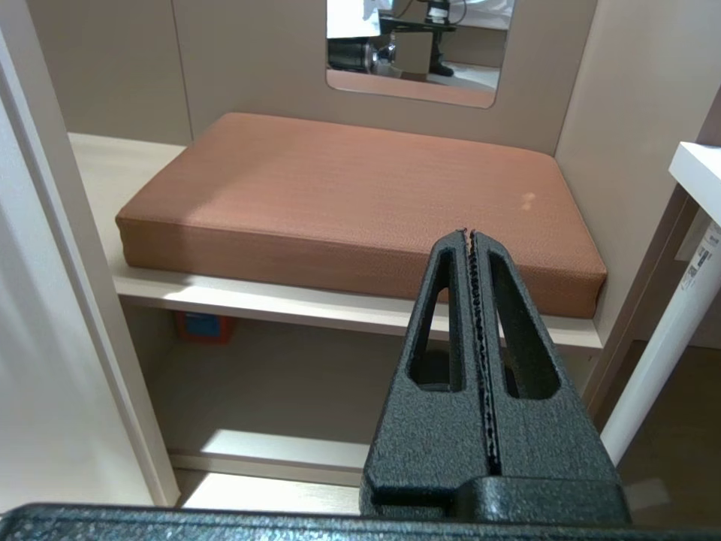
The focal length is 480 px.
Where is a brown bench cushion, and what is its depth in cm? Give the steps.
Pixel: (358, 188)
Opposite edges: (145, 185), (590, 236)
Apparent size = sqrt((590 - 145)^2 + (236 - 185)^2) = 448 px
Physical size ≈ 64.5 cm
Depth = focal length * physical size / apparent size = 480 * 64.5 / 448 = 69.1 cm
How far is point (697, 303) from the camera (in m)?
0.508
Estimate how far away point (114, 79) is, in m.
0.932
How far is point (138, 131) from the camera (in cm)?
99.3
